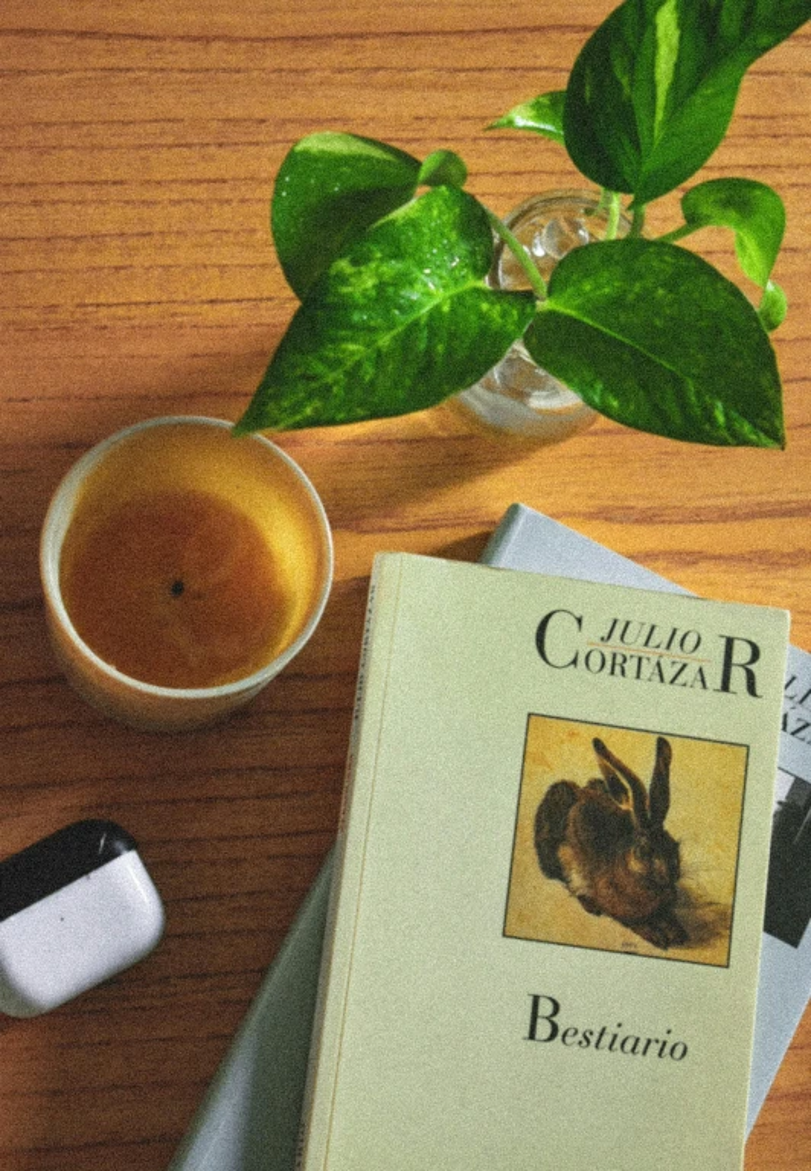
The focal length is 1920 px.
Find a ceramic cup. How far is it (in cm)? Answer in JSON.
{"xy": [183, 569], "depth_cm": 55.2}
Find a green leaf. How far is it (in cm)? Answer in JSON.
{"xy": [395, 320], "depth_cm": 45.8}
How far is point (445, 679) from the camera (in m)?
0.550
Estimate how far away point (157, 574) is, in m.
0.549
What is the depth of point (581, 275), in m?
0.474
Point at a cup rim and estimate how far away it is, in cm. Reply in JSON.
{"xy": [64, 616], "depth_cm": 50.6}
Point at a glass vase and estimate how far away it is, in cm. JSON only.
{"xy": [516, 371], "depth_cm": 56.3}
